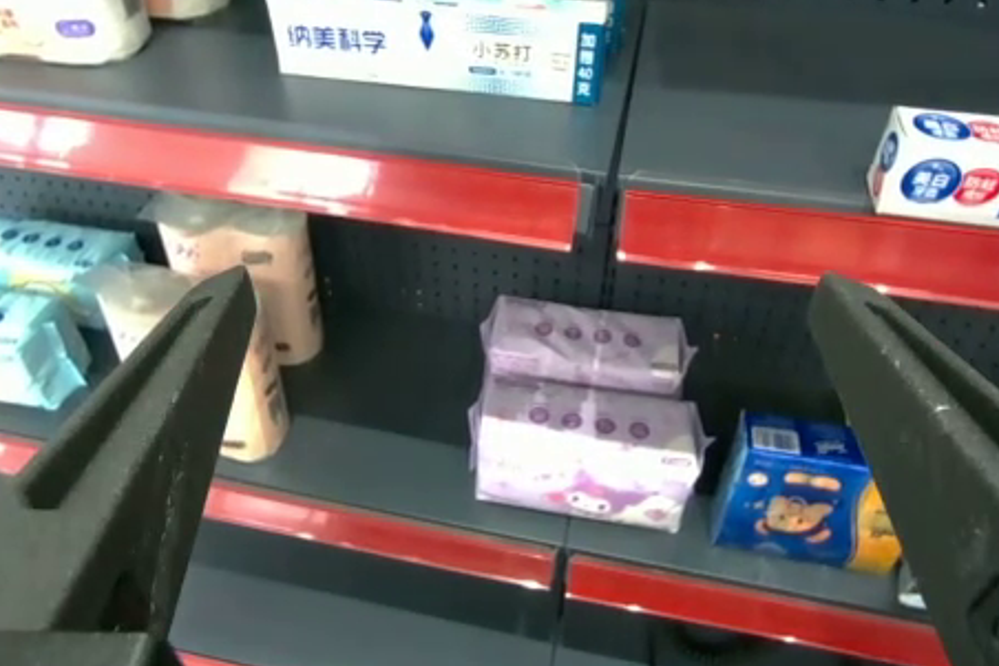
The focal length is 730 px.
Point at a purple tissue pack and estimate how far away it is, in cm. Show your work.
Position in the image: (584, 408)
Edges: (471, 434), (702, 470)
Size in the image = sqrt((702 - 471)**2 + (470 - 434)**2) = 234 px
Real size ~ 20.8 cm
Depth = focal length * real size / size in the image = 730 * 20.8 / 234 = 64.9 cm
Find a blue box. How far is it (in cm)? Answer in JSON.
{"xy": [792, 494], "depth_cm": 61.9}
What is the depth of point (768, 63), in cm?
52.4
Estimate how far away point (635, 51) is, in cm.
53.4
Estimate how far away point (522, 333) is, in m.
0.75
